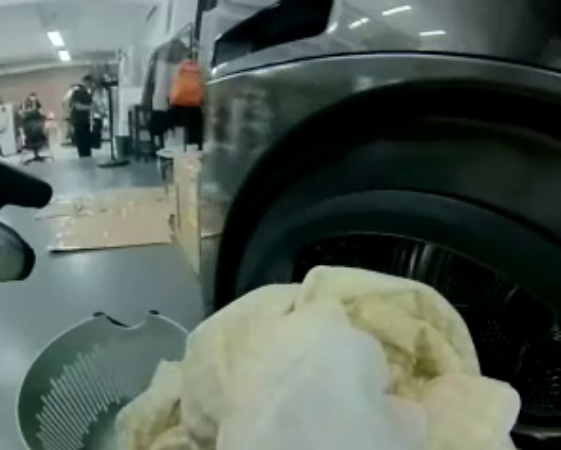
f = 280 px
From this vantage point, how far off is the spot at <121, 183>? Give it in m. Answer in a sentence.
The camera sees the spot at <121, 183> at a depth of 2.604 metres.
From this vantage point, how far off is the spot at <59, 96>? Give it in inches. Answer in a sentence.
The spot at <59, 96> sits 167.6 inches from the camera.
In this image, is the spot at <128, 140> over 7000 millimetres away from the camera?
No
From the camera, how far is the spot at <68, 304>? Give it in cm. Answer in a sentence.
The z-distance from the camera to the spot at <68, 304> is 94.4 centimetres.
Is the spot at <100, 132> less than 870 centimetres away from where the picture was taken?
Yes
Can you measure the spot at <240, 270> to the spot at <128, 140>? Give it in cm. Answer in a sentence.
The distance of the spot at <240, 270> from the spot at <128, 140> is about 455.9 centimetres.
